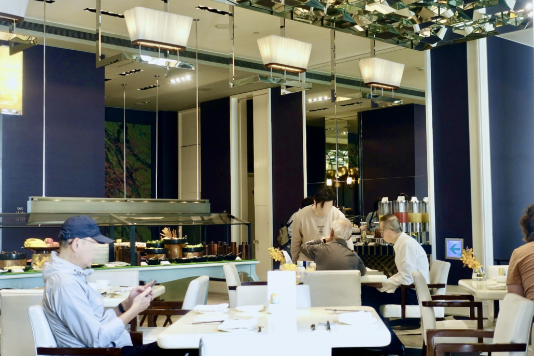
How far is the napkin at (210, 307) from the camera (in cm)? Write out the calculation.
Edges: (193, 309), (228, 306)
True size ≈ 18.4 cm
Size in the image = sqrt((228 - 193)^2 + (309 - 306)^2) = 35 px
Focal length ≈ 760 px
Depth = focal length * true size / size in the image = 760 * 18.4 / 35 = 399.5 cm
